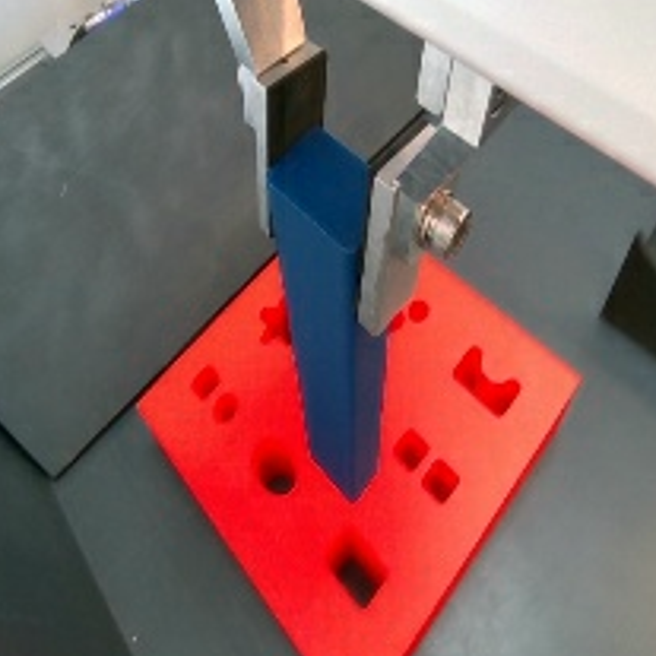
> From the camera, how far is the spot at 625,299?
404 millimeters
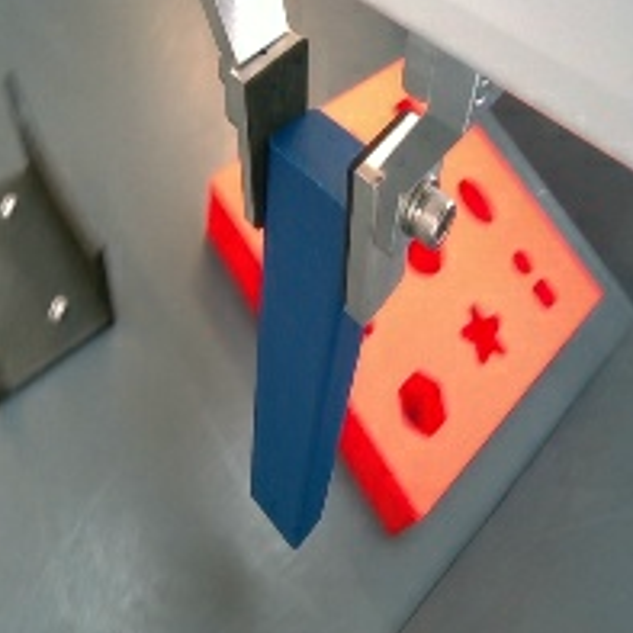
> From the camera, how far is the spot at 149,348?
357 millimeters
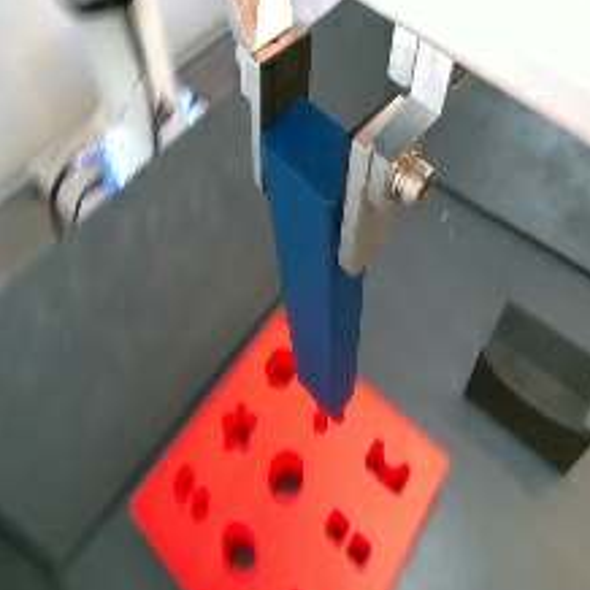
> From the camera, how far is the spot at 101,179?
691 millimeters
